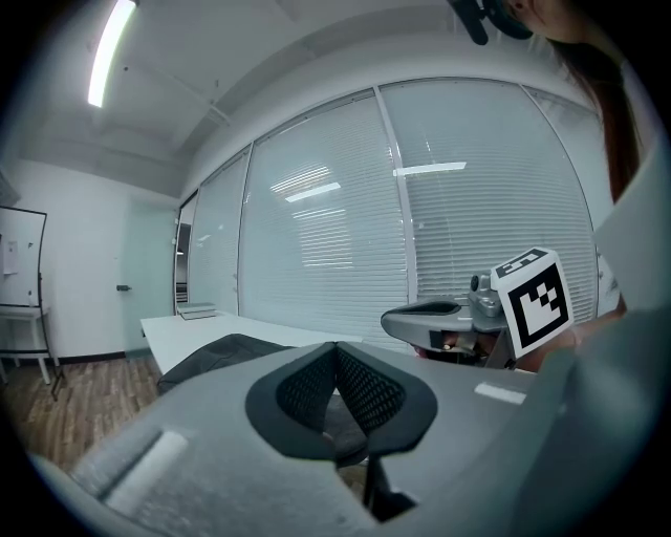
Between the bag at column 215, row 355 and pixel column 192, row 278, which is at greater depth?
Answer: pixel column 192, row 278
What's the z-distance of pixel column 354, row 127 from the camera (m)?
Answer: approx. 0.774 m
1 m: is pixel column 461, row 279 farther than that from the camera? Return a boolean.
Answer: false
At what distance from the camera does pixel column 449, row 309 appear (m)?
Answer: approx. 0.163 m
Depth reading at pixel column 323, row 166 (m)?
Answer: approx. 0.831 m
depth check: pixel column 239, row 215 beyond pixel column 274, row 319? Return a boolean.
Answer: true
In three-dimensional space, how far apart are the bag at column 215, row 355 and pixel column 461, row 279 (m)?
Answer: approx. 0.835 m
